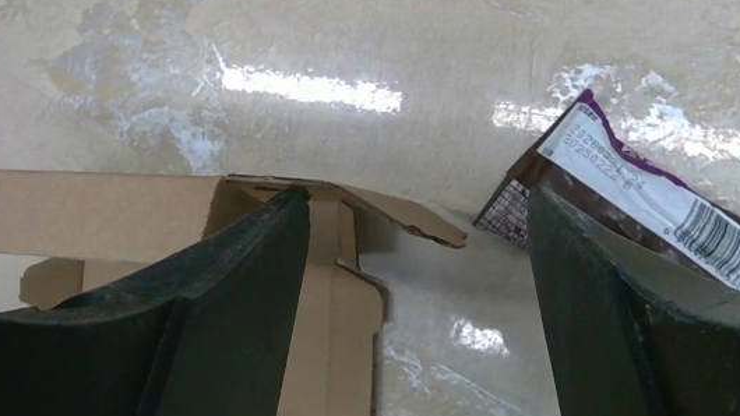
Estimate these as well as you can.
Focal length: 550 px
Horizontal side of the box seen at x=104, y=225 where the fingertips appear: right
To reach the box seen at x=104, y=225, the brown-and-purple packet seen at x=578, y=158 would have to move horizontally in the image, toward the left.
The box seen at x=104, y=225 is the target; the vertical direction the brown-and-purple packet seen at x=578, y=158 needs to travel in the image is down.
